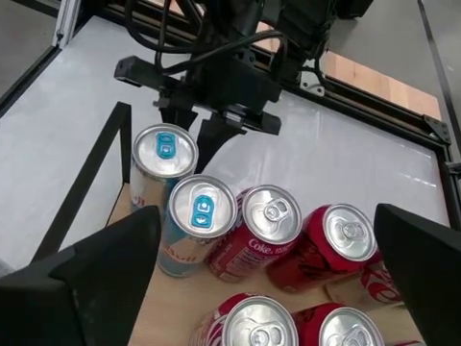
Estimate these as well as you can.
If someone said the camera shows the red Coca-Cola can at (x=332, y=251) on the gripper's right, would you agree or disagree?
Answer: Agree
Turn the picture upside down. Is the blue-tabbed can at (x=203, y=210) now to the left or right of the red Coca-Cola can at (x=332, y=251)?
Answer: Right
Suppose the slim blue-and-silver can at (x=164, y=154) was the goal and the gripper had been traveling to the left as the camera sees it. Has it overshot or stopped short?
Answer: Stopped short
